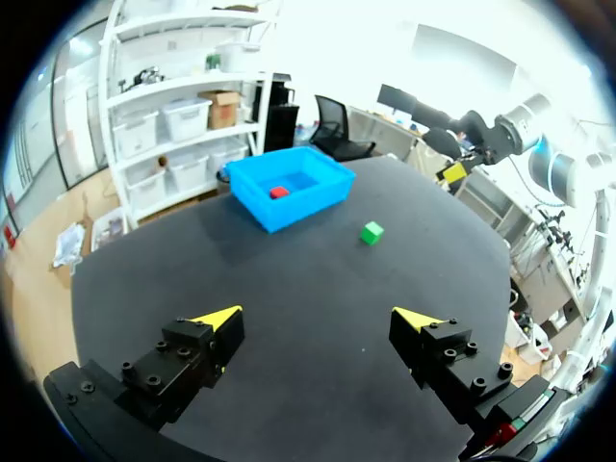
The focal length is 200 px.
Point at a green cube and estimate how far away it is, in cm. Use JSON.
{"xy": [372, 233], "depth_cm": 37.3}
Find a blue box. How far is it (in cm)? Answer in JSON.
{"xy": [298, 204], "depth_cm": 36.1}
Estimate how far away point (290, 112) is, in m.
1.50
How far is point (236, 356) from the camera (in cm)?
20.0
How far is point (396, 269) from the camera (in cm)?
35.4
